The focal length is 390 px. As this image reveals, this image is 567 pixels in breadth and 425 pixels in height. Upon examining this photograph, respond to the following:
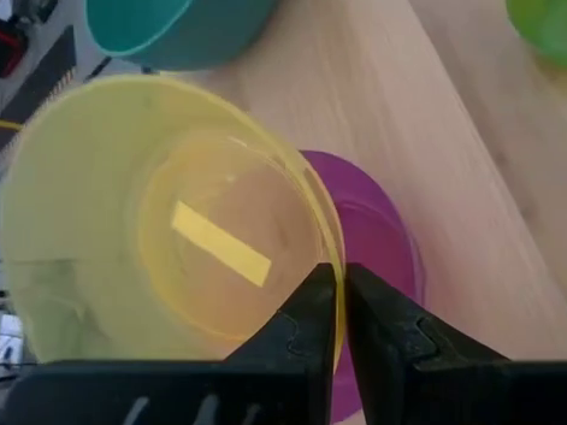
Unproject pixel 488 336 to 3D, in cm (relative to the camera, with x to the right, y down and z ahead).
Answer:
(8.2, 5.0, 14.9)

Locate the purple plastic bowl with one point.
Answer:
[378, 258]

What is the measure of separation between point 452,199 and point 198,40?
158mm

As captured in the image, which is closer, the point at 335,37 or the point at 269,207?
the point at 269,207

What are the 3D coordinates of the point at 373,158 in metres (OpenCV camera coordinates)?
(0.046, -0.027, 0.193)

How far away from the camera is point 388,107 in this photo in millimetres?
193

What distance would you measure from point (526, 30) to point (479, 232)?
192mm

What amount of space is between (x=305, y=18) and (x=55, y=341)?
21.0 centimetres

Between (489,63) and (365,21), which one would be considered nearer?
(365,21)

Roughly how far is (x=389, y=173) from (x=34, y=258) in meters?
0.153

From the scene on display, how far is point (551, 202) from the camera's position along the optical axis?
0.868 feet

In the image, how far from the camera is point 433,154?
6.90 inches

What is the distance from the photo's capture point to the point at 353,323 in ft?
0.302

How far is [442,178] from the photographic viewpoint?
0.562 feet

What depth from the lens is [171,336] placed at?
0.158m

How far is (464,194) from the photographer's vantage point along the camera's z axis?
16.5 centimetres

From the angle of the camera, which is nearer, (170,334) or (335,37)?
(170,334)

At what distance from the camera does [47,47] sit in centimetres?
277.6
